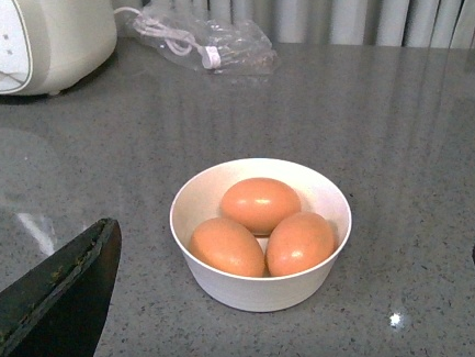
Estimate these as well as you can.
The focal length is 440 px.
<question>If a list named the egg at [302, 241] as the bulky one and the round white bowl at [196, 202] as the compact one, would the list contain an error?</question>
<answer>Yes</answer>
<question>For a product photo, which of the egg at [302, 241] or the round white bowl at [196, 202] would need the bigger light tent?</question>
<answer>The round white bowl</answer>
